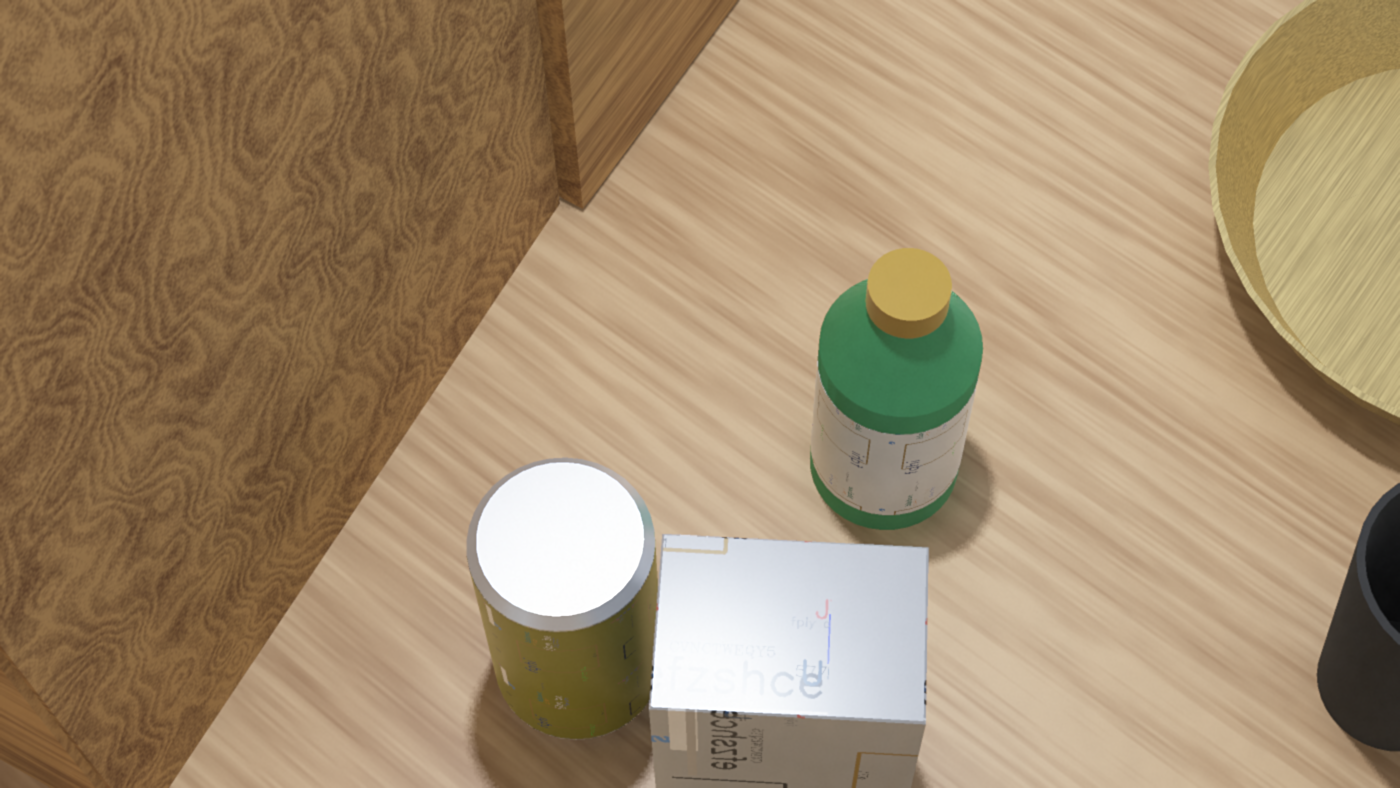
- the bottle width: 59mm.
